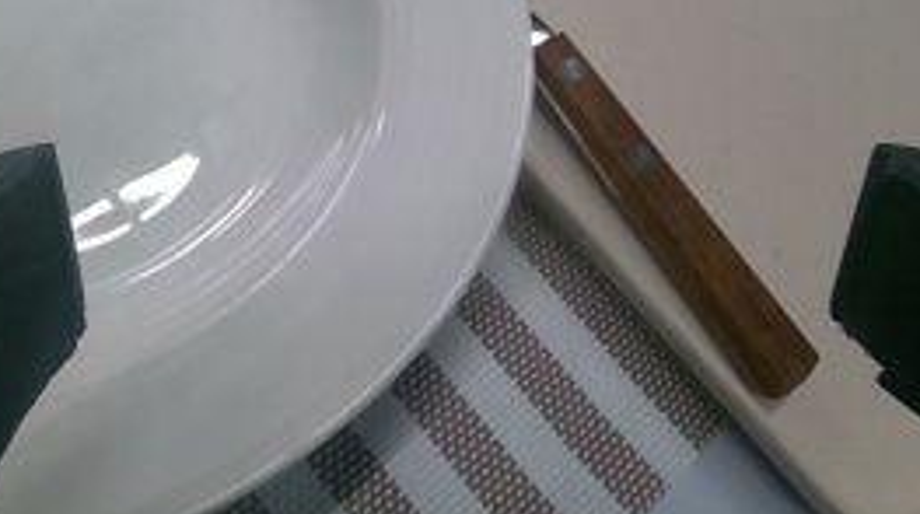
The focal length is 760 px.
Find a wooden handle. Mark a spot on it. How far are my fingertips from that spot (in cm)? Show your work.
Where the fingertips would meet: at (443, 208), depth: about 10.8 cm
Wooden handle: at (746, 319), depth: about 16.9 cm
Forward = object depth - fingertip depth = 16.9 - 10.8 = 6.1 cm
Right of the fingertips: about 7.1 cm
Down from the fingertips: about 2.2 cm
Total distance = sqrt(forward^2 + right^2 + down^2) = sqrt(6.1^2 + 7.1^2 + 2.2^2) = 9.6 cm
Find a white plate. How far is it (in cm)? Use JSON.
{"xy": [204, 1], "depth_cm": 18.1}
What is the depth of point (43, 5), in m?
0.17
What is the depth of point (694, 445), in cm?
16.8
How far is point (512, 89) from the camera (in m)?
0.15
